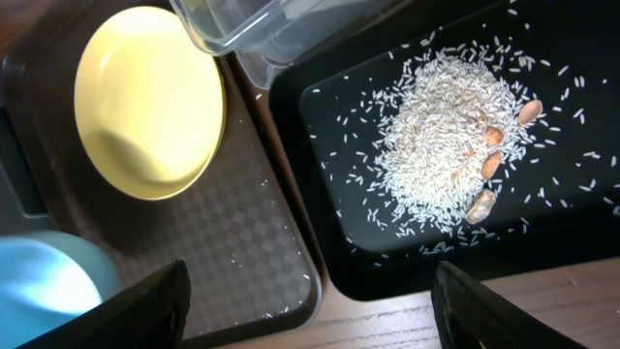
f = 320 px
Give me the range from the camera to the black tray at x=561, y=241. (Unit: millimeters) 217 mm
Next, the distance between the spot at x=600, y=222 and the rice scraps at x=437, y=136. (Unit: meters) 0.122 m
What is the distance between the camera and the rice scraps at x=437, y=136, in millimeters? 240 mm
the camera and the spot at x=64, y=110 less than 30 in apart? yes
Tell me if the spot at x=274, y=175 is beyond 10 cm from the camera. yes
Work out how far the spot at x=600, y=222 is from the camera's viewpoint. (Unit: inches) 8.4 in
